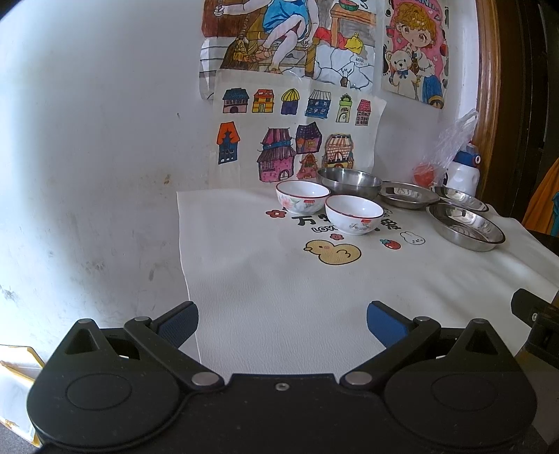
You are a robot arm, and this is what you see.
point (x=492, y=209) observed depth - 545 mm
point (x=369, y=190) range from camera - 426 mm
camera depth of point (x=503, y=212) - 702 mm
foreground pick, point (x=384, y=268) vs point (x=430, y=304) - point (x=430, y=304)
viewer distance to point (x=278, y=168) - 524 mm
